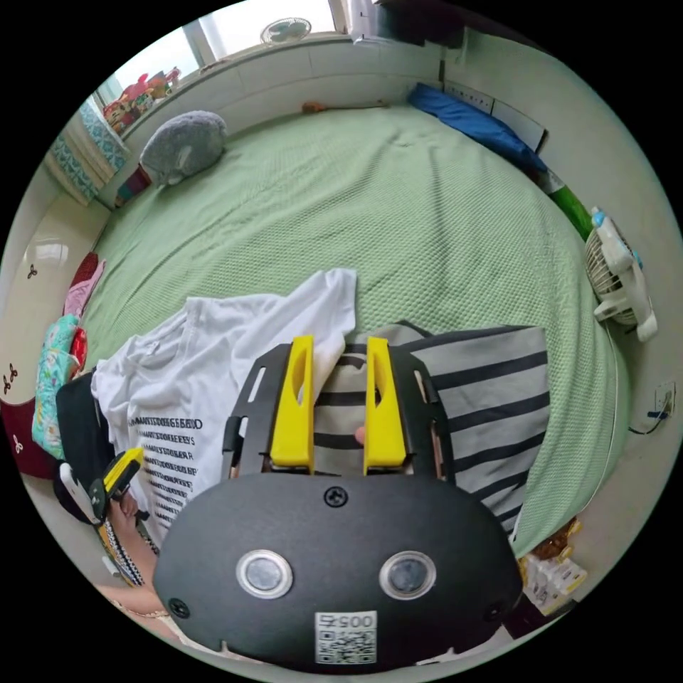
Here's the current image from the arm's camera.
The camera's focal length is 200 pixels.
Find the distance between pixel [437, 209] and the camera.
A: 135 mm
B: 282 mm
B
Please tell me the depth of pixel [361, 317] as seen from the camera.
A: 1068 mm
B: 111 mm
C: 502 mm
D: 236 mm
D
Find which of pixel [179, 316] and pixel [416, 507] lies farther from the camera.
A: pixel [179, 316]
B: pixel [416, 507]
A
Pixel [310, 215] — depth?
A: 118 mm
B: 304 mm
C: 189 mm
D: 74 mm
B
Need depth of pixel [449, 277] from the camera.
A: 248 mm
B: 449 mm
A
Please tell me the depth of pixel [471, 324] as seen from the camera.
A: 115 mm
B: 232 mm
B
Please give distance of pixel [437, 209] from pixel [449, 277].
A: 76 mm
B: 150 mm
B
